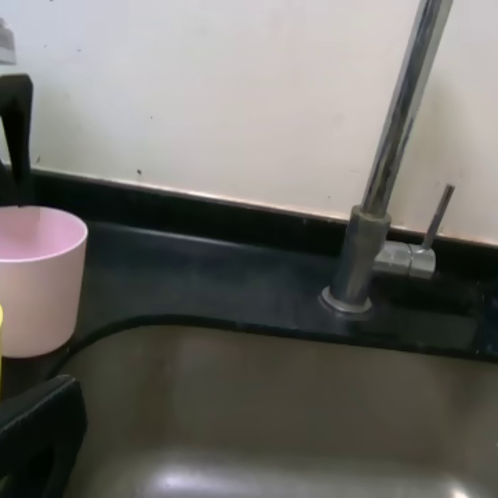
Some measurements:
If you trim the photo inward from its left edge, which gets cut off first, the faucet at pixel (396, 165) or the pink cup at pixel (17, 270)?
The pink cup.
If you pull the pink cup at pixel (17, 270) toward the centre of the photo, on which side of it are you, left or right?
Right.
Going by the picture, should the faucet at pixel (396, 165) be shifted left or right to make it more off-centre?
Right.
Ranking the objects by how close they appear to the image's bottom edge, closest first, does the faucet at pixel (396, 165) rank above the pink cup at pixel (17, 270)?
No.
